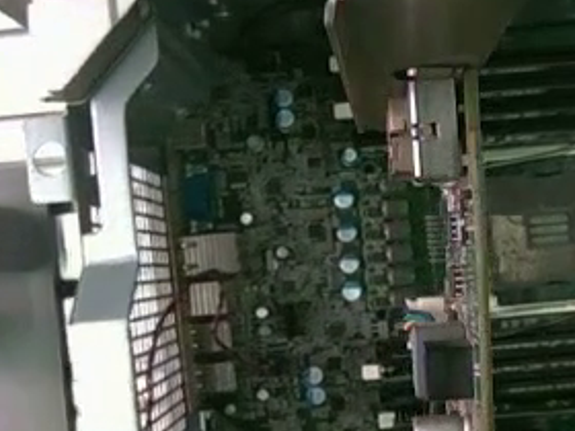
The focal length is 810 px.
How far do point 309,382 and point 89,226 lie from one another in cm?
14.7

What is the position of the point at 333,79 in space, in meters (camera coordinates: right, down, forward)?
(0.022, -0.060, 0.371)

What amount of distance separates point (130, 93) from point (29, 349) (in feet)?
0.646

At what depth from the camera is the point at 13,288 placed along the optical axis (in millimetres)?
398

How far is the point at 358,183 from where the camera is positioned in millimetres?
368

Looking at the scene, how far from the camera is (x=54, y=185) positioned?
245mm

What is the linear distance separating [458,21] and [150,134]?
21.2cm

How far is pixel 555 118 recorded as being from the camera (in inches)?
14.12

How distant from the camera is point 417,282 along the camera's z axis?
1.185ft

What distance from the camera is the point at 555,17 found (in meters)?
0.354

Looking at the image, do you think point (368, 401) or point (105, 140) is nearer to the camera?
point (105, 140)

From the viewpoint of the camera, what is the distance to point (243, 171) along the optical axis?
37.5 cm

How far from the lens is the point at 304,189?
37.1cm

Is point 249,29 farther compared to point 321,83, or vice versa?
point 321,83

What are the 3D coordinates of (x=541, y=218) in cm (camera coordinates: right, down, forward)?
(11.4, 0.1, 35.7)

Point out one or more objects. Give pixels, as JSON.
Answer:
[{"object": "gpu", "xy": [463, 417]}]

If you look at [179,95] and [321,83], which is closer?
[179,95]

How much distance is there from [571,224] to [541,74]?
0.068 metres
